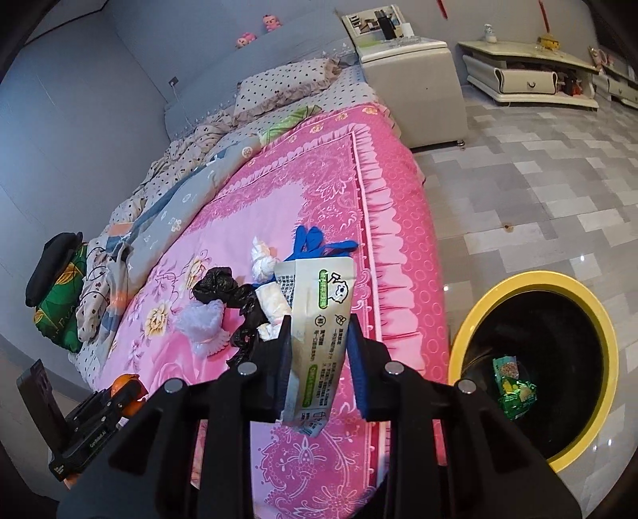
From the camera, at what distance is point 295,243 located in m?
0.395

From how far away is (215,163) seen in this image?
2.825 ft

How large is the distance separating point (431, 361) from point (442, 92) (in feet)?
4.080

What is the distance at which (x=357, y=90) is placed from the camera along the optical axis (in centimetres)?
93.5

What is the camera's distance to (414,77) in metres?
0.863

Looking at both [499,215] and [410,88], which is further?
[410,88]

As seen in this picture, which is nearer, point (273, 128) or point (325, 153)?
point (325, 153)

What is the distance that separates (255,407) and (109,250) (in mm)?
1302

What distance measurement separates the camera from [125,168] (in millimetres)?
1560

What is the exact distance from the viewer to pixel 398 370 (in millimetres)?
75

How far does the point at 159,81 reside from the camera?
1.745 m

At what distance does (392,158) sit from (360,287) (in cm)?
28.7

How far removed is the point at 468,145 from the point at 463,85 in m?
1.233

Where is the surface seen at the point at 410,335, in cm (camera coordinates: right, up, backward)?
(9.5, -8.0, -23.8)

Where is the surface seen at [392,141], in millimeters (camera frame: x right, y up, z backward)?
(159, 259, -480)

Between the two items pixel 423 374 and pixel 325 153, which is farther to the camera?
pixel 325 153

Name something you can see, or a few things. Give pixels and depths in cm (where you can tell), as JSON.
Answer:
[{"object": "low TV stand", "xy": [526, 76]}, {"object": "bedside cabinet", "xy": [411, 72], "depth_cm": 84.5}, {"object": "green packet", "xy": [512, 389]}, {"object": "white printed wrapper", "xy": [319, 319], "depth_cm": 11.5}, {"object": "bin", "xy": [471, 319], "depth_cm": 25.4}]

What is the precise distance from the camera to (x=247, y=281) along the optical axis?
0.416 metres
